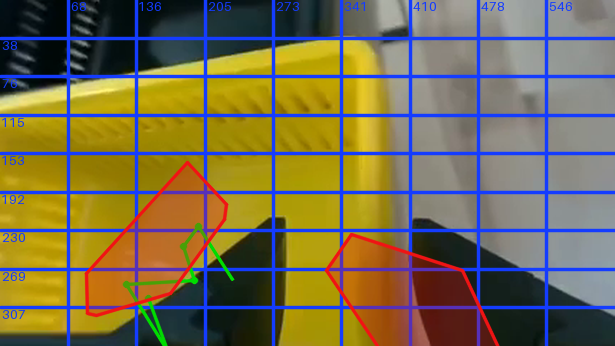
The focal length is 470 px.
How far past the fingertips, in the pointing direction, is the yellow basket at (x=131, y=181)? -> About 9.7 cm
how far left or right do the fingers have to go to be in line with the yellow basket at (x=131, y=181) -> Left: 9.0 cm
